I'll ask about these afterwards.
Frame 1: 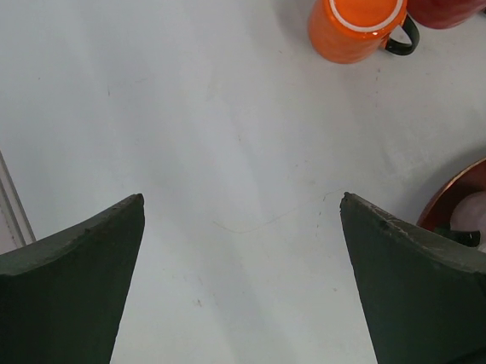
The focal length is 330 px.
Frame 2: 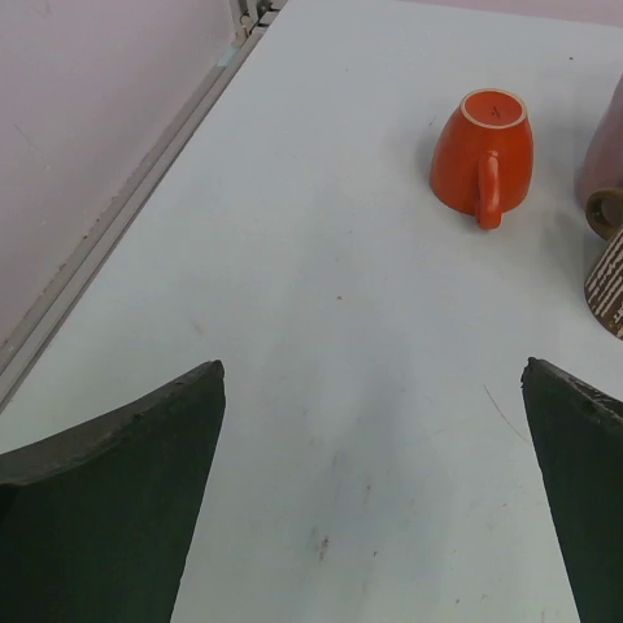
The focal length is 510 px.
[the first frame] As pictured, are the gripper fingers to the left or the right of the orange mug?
Left
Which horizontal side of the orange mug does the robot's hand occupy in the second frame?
Left
